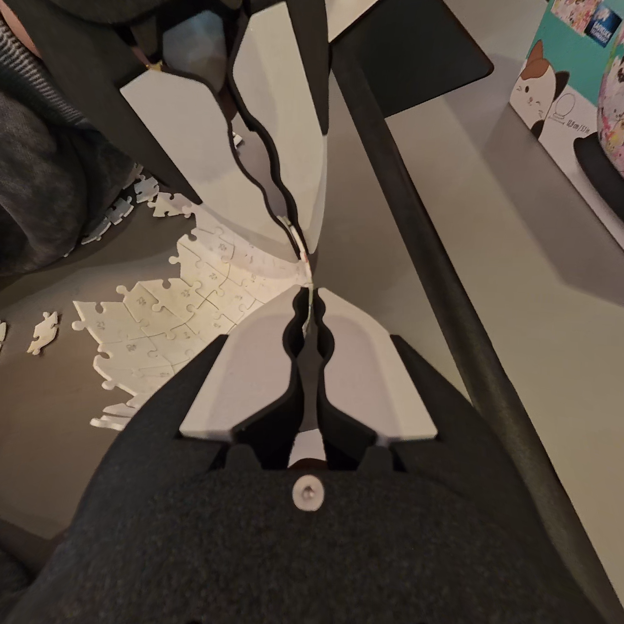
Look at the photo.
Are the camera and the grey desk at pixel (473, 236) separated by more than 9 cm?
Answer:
Yes.
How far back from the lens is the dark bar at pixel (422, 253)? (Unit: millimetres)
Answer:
184 mm.
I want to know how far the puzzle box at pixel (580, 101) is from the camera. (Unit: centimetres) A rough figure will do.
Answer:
15 cm.
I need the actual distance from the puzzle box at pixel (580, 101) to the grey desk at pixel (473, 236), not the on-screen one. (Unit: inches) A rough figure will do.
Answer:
3 in.
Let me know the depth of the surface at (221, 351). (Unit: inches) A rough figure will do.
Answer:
3 in.
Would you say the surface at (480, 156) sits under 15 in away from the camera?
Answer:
Yes.
